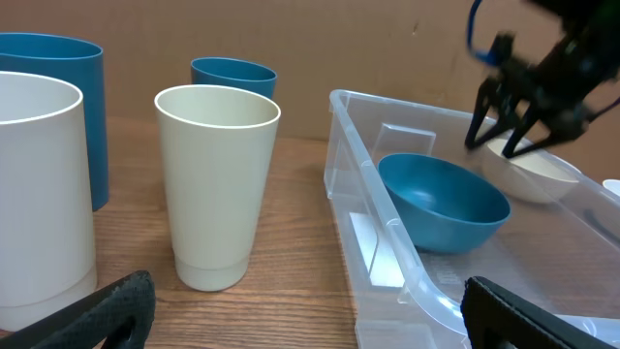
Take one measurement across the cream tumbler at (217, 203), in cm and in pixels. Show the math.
Physical size: about 18.0 cm
Edge pixels: (217, 85), (217, 290)
Size in the image = 290 - 85 = 205 px
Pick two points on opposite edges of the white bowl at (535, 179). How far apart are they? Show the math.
Physical size: about 12.6 cm
Edge pixels: (483, 158), (570, 189)
Size in the image = sqrt((570 - 483)^2 + (189 - 158)^2) = 92 px
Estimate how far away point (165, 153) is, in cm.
21.7
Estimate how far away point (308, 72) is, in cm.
56.1
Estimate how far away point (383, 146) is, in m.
0.498
